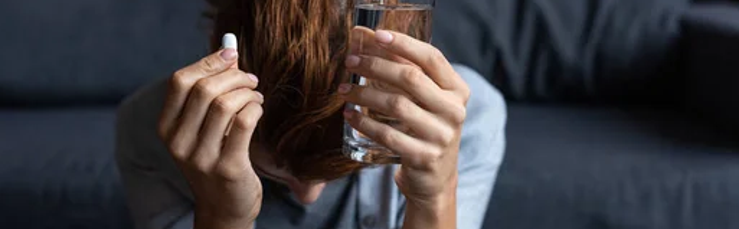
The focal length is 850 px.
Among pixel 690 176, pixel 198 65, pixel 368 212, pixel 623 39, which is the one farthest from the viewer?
pixel 623 39

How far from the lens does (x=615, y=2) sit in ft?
5.56

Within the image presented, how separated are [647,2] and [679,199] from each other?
0.52m

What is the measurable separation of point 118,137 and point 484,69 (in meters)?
0.83

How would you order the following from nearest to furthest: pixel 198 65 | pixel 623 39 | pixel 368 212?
1. pixel 198 65
2. pixel 368 212
3. pixel 623 39

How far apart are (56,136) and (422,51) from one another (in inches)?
38.7

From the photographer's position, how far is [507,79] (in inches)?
67.3

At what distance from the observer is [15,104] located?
1.72m

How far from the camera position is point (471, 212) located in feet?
3.49

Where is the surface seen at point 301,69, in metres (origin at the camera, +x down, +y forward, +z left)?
(-0.04, 0.77, 0.06)

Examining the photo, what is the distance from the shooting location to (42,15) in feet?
5.54

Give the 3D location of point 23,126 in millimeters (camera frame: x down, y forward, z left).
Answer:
(21, 1553, 635)

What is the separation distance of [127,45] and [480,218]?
910 millimetres

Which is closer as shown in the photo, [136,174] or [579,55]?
[136,174]

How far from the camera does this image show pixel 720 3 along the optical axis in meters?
1.90

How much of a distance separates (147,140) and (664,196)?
2.55ft

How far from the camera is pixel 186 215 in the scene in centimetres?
102

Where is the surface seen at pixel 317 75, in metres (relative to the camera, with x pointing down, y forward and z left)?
(-0.04, 0.77, 0.05)

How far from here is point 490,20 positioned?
1.70m

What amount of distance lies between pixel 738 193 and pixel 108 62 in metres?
1.17

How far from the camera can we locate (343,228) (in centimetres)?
108

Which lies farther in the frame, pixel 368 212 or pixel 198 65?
pixel 368 212

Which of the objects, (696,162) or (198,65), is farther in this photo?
(696,162)
